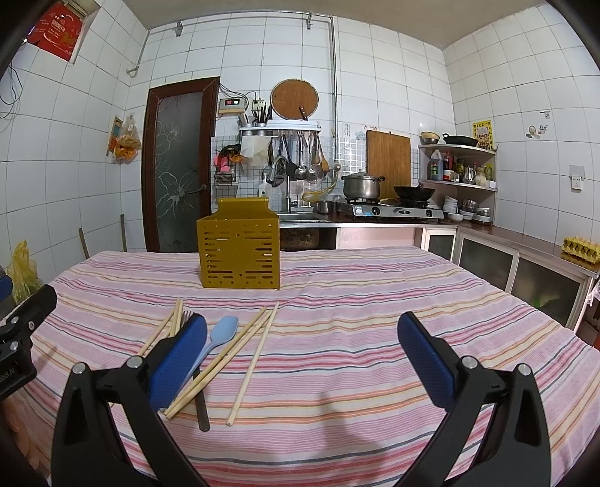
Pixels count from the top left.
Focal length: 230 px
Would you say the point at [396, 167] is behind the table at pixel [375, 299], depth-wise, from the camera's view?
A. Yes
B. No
A
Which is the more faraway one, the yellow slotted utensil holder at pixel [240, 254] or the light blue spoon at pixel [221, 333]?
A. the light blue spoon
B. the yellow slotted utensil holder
B
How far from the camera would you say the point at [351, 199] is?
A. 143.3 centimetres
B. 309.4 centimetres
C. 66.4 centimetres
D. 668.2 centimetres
A
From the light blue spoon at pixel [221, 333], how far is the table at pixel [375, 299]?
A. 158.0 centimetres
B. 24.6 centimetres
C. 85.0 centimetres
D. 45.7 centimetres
B
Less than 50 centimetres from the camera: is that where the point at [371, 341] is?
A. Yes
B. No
A
